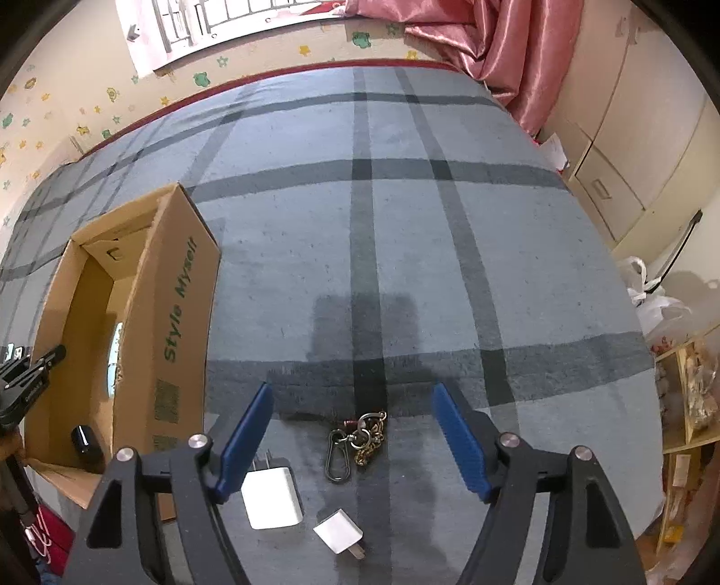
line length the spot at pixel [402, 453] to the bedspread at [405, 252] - 0.199 m
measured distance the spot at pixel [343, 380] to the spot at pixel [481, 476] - 0.175 m
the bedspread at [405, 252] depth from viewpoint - 0.288 m
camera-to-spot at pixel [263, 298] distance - 0.274 m
